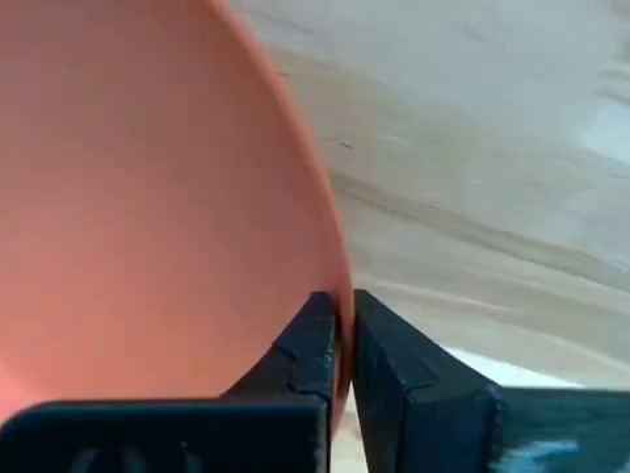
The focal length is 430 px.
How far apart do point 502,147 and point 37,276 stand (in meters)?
0.18

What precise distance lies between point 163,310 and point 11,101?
0.09 metres

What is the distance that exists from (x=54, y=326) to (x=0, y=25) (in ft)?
0.35

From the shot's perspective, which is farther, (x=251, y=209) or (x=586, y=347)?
(x=586, y=347)

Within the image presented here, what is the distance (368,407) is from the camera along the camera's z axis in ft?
0.27

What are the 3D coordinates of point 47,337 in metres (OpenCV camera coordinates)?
(-0.106, 0.040, 0.163)

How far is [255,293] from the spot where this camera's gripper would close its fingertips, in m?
0.04

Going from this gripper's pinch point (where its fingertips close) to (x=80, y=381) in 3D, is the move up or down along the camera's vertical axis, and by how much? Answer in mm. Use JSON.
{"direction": "down", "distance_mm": 38}

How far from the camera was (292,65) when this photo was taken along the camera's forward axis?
141 millimetres

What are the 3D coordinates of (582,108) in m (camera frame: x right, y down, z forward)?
(0.090, -0.043, 0.146)

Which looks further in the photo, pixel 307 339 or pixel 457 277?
pixel 457 277

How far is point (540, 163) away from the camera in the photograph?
0.15 meters

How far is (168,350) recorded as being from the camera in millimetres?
152

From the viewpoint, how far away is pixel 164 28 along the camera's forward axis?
0.418 ft

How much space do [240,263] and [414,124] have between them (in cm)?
7.6

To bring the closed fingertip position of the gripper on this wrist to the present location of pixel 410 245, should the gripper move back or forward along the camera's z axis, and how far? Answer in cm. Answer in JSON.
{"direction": "forward", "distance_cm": 5.2}

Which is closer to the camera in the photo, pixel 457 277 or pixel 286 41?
pixel 286 41

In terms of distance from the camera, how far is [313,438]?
35 millimetres

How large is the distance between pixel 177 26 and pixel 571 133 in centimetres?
13.5

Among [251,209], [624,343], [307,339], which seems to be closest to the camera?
[307,339]

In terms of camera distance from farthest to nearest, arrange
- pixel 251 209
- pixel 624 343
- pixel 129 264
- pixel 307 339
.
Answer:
pixel 624 343, pixel 129 264, pixel 251 209, pixel 307 339

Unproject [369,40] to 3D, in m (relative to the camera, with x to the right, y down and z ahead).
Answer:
(0.018, -0.064, 0.139)

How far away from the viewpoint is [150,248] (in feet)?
0.50

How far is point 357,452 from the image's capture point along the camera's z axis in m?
0.20

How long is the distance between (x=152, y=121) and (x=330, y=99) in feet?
0.20

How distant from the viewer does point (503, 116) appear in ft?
0.48

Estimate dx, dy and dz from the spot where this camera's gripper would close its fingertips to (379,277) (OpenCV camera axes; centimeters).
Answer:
(1.8, -0.3, 5.6)
